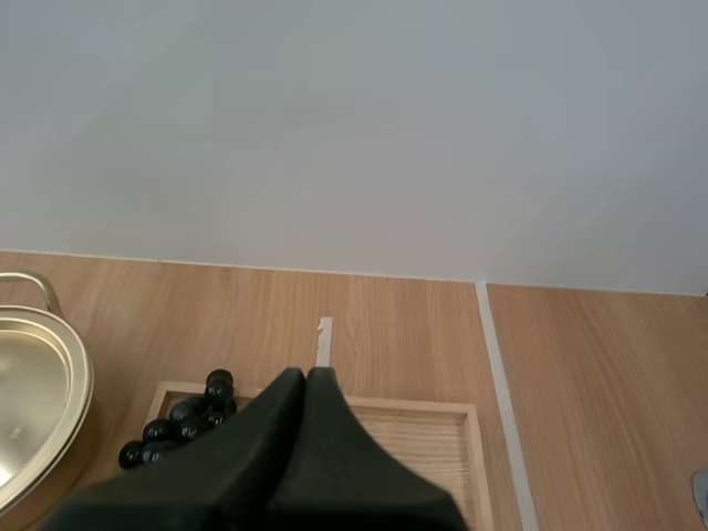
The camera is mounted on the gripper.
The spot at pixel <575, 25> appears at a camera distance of 27.5 centimetres.
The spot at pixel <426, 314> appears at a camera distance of 44.1 centimetres.
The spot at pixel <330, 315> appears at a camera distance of 43.3 centimetres.
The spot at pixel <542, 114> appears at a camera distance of 32.2 centimetres.
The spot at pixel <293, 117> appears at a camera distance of 33.2 centimetres.
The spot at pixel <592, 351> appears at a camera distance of 42.2 centimetres.
